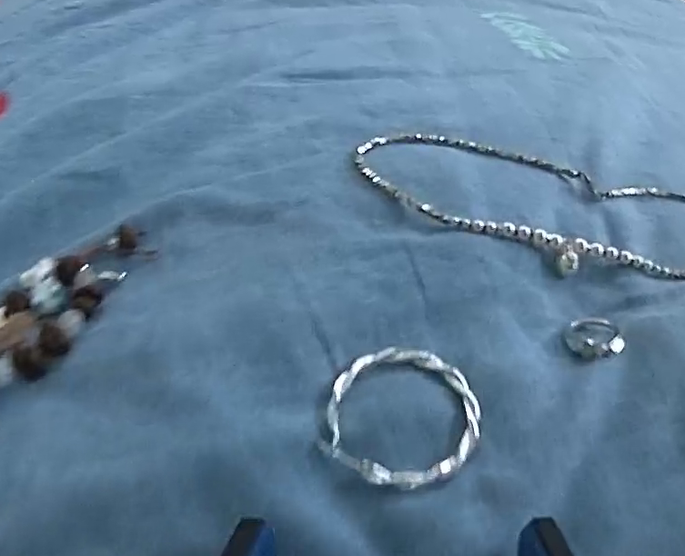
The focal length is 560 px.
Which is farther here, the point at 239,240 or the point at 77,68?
the point at 77,68

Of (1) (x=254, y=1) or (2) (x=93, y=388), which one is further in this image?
(1) (x=254, y=1)

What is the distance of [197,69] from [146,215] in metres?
0.123

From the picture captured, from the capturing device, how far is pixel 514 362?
0.152 metres

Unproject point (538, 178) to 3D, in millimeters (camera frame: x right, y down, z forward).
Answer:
(77, -42, 213)

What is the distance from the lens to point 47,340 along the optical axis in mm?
150

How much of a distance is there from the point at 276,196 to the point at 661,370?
0.141 meters

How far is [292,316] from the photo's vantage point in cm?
16.0

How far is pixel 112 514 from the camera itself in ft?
0.390

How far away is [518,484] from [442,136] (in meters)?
0.149

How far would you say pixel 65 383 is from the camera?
0.144 m

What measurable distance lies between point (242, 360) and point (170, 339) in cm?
2.3

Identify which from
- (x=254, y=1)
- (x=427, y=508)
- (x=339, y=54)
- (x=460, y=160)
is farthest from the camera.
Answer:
(x=254, y=1)

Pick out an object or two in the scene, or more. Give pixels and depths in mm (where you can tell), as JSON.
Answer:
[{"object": "brown-and-white bead bracelet", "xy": [19, 336]}, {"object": "pendant", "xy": [569, 262], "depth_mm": 180}, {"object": "small silver ring", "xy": [593, 338]}, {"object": "twisted silver bangle", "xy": [400, 418]}]

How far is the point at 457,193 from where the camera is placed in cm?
20.1

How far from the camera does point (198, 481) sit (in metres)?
0.126

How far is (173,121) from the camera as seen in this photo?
0.231m

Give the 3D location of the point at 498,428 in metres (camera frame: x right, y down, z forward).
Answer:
(0.041, 0.039, 0.138)
